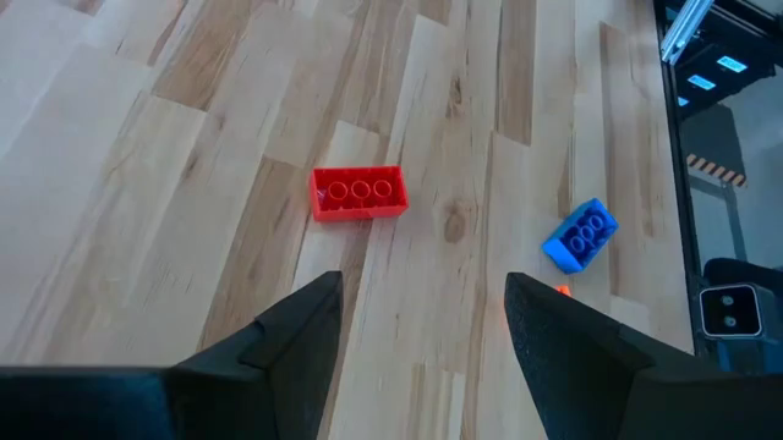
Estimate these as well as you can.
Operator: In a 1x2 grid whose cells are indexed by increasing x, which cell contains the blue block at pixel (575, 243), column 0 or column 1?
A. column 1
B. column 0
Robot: A
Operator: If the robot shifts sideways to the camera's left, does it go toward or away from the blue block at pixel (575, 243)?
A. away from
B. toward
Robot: A
